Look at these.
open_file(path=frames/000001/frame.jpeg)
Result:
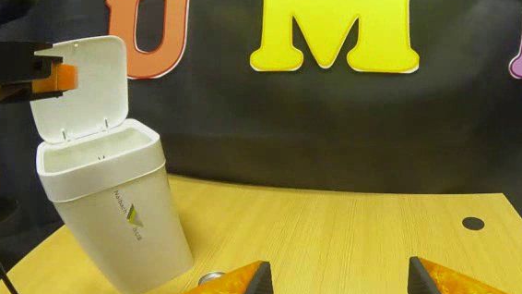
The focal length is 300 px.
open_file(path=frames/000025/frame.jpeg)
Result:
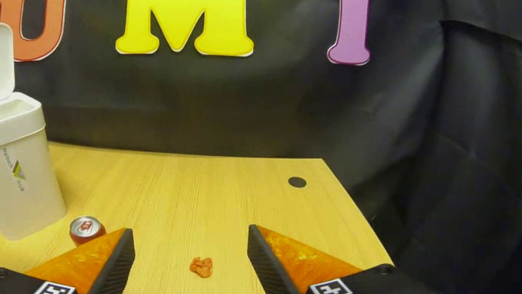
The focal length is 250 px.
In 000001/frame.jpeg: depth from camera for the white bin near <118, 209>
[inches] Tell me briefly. Depth: 15.8 inches.
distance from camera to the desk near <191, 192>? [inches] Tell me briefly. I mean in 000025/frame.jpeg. Roughly 23.9 inches.
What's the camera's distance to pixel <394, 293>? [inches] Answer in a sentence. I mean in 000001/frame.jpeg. I'd say 16.2 inches.
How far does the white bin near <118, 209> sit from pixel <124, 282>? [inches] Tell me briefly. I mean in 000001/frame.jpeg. Straight line: 6.8 inches.
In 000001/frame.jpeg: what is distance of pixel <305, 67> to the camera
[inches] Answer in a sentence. The camera is 23.5 inches from pixel <305, 67>.
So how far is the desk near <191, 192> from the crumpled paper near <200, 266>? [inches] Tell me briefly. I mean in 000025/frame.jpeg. Somewhere around 10.0 inches.
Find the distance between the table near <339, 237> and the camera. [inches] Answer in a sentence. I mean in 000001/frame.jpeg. It's roughly 23.0 inches from the lens.
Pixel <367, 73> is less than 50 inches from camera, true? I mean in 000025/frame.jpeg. Yes.
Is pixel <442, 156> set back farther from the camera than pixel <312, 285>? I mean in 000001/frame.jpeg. Yes.
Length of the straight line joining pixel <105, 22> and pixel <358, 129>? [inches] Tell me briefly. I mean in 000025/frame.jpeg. roughly 33.3 inches
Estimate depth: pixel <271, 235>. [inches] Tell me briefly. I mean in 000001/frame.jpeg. Estimated at 24.5 inches.
